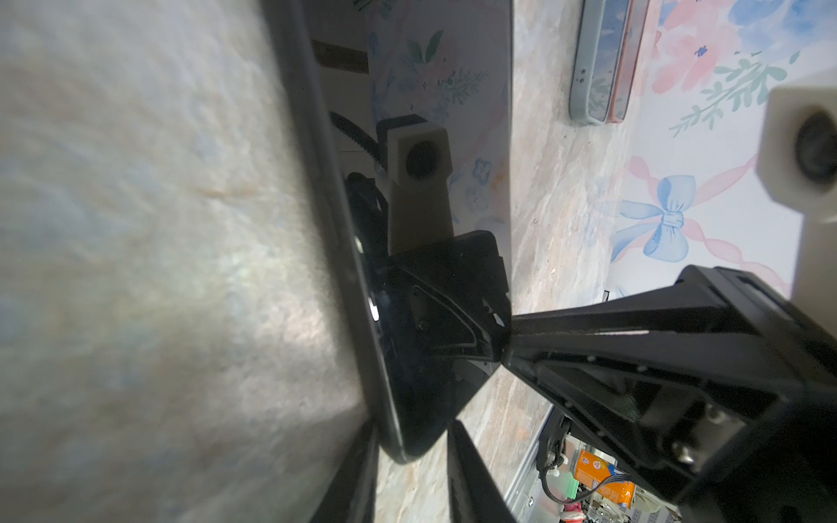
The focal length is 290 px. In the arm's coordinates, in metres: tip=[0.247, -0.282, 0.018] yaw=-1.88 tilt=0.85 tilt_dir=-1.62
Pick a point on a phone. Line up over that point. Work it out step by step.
Phone: pixel (597, 55)
Where the gripper would land: (403, 433)
Error right in the image: about 0.174 m
Error up in the image: about 0.144 m
Image right, in the arm's axes = (cos(yaw), sin(yaw)) = (cos(-1.88), sin(-1.88)) = (-0.304, -0.953)
Image up, in the arm's axes = (-sin(yaw), cos(yaw)) = (0.953, -0.304)
Move = error right * image right + error up * image up = 0.174 * (-0.304, -0.953) + 0.144 * (0.953, -0.304) = (0.084, -0.210) m
New position = tip + move = (0.247, -0.282) + (0.084, -0.210) = (0.331, -0.492) m
Distance to move = sqrt(0.084^2 + (-0.210)^2) = 0.226 m
Lined up before the move (within 0.02 m)? 0.226 >= 0.02, so no
